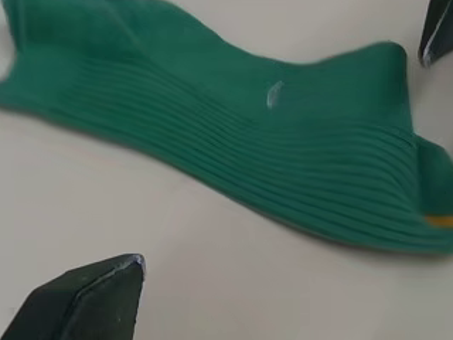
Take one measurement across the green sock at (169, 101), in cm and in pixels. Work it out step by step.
True size ~ 16.6 cm
Endpoints: (12, 68), (451, 160)
Apparent size = sqrt((451 - 12)**2 + (160 - 68)**2) = 449 px
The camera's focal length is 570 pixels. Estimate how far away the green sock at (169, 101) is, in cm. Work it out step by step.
Depth = focal length * true size / apparent size = 570 * 16.6 / 449 = 21.1 cm
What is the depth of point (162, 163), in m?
0.195
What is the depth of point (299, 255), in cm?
18.1
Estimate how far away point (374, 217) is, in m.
0.192
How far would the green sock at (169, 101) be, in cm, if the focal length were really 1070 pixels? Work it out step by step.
Depth = focal length * true size / apparent size = 1070 * 16.6 / 449 = 39.6 cm
